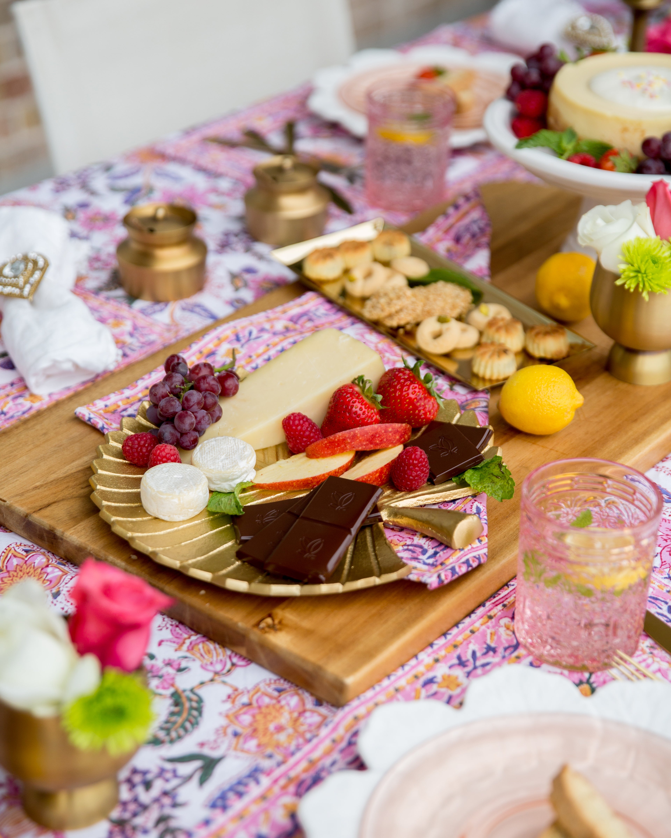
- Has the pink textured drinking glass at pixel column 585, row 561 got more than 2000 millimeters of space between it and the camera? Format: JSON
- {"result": false}
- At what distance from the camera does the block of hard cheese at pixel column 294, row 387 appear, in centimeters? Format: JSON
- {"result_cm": 99.4}
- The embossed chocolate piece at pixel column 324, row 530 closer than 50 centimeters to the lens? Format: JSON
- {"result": false}
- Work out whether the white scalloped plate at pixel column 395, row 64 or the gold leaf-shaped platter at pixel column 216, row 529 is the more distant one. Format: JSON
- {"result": "white scalloped plate"}
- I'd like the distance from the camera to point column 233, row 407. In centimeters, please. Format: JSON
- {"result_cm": 98.1}
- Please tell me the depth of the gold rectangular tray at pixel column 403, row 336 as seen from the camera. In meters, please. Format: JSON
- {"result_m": 1.106}
